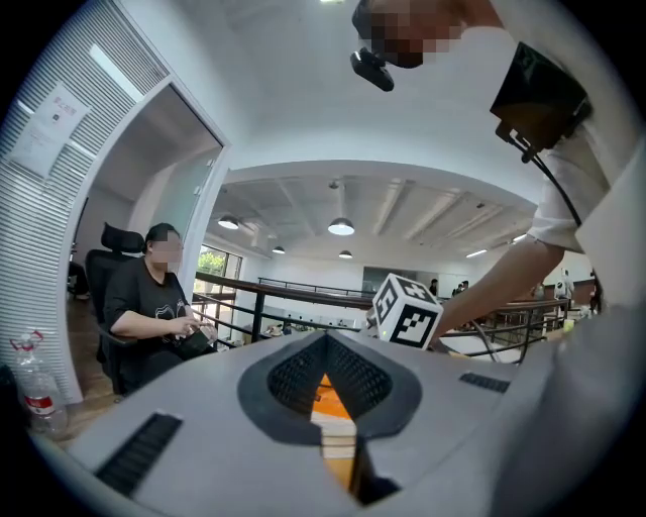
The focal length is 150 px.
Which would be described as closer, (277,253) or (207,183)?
(207,183)

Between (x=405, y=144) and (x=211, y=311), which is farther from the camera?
(x=211, y=311)

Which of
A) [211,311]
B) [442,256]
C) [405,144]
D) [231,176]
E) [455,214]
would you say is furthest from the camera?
[442,256]

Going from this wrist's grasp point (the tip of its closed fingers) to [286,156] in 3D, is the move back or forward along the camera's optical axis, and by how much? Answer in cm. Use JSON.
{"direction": "forward", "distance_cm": 104.8}

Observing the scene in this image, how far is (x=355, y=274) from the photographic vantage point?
5.092 meters

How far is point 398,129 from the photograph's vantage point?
1.023 metres

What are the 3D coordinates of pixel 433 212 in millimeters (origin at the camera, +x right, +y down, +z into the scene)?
(2859, -1148, 3367)

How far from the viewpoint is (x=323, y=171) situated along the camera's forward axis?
1182mm

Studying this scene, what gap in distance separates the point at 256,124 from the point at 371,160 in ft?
4.577

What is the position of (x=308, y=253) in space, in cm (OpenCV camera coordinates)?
(-52.6, -10.1, 538.4)

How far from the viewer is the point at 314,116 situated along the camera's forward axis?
1.198 meters

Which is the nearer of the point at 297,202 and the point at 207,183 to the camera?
the point at 207,183

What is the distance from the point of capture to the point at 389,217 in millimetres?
4034

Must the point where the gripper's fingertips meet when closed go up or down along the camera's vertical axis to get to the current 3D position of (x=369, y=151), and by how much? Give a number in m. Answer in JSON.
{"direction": "up", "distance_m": 0.876}

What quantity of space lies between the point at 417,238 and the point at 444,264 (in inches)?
55.77

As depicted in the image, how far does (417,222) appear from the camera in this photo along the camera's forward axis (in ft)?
13.149

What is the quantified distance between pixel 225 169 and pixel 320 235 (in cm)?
432.5

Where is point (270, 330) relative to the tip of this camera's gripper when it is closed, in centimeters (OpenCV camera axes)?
(-216.8, 295.9, 555.1)

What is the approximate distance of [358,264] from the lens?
5.115m

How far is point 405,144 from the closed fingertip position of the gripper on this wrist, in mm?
1469

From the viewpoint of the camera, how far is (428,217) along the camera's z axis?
357.1 cm

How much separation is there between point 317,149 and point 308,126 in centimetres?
36.9

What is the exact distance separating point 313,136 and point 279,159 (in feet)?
1.210

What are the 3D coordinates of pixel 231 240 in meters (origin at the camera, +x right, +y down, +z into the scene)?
(-2.727, -0.477, 4.137)

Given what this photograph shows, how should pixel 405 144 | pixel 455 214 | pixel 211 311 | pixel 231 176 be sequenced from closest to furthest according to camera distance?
pixel 405 144, pixel 231 176, pixel 455 214, pixel 211 311

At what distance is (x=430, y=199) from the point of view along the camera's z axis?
300.4 cm

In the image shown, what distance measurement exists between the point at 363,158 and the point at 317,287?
4.554 m
